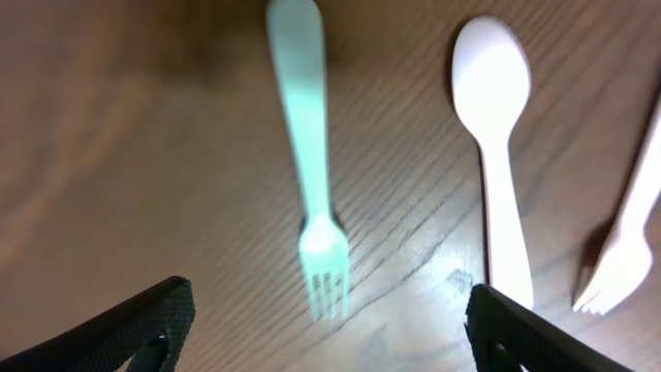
**Question:** If you convert top-origin pixel y to y-up coordinates using y' = height - y, which has the smaller y', the white spoon at pixel (490, 62) or the white fork at pixel (623, 268)?
(a) the white spoon
(b) the white fork
**Answer:** b

**Question:** Which has less clearance from the photo's bottom edge, the white fork at pixel (623, 268) or the white spoon at pixel (490, 62)?
(a) the white fork
(b) the white spoon
**Answer:** a

**Question:** If a push sent the white spoon at pixel (490, 62) sliding toward the white fork at pixel (623, 268), which direction would it head from the camera's viewpoint, right or left?
(a) left
(b) right
**Answer:** b

**Question:** In a Ken Burns effect going from the white spoon at pixel (490, 62) to the white fork at pixel (623, 268), does the view drift right or left?
(a) left
(b) right
**Answer:** b

